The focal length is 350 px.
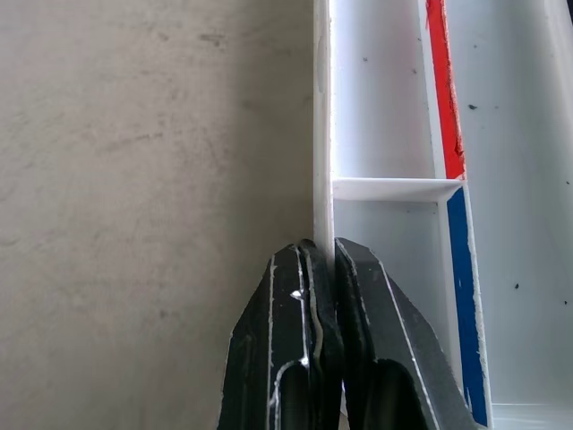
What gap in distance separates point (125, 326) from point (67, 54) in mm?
97

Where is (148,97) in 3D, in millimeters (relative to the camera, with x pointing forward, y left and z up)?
(117, 45, 39)

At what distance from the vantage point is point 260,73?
0.120 meters

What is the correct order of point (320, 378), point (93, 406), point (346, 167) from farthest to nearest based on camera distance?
point (346, 167)
point (93, 406)
point (320, 378)

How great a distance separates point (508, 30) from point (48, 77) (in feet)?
0.536

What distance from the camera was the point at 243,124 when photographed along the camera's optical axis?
4.51 inches

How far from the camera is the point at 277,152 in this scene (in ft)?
0.369

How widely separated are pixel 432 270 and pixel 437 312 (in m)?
0.012

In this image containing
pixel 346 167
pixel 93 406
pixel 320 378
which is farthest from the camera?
pixel 346 167

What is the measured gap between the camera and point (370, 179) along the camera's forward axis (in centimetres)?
10.2

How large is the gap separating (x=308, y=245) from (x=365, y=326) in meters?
0.033

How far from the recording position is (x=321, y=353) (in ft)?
0.203

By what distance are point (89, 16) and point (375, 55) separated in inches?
4.10

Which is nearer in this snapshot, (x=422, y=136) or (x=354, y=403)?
(x=354, y=403)

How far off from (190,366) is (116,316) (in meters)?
0.025

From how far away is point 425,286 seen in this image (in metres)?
0.103

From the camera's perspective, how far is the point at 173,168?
110 mm

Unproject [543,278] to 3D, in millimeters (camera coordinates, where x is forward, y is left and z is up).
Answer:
(104, -78, -19)

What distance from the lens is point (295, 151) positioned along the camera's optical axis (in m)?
0.113

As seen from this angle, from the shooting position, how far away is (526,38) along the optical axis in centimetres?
12.6

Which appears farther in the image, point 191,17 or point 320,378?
point 191,17

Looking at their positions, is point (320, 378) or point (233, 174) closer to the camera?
point (320, 378)

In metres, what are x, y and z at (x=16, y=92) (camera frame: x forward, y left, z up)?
(0.119, 0.090, 0.042)
